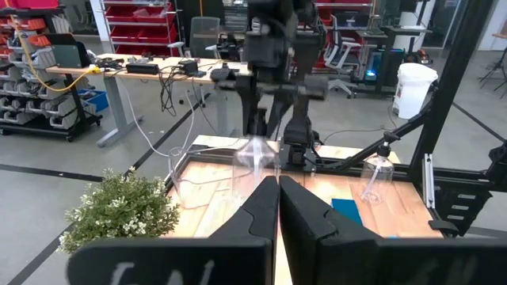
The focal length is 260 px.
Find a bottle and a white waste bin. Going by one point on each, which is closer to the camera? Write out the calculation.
Bottle: at (377, 172), depth ≈ 68.5 cm
White waste bin: at (417, 75), depth ≈ 294.8 cm
Depths: 68.5 < 294.8
Answer: bottle
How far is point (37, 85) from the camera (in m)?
2.43
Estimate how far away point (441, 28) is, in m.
3.92
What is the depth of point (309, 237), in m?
0.07
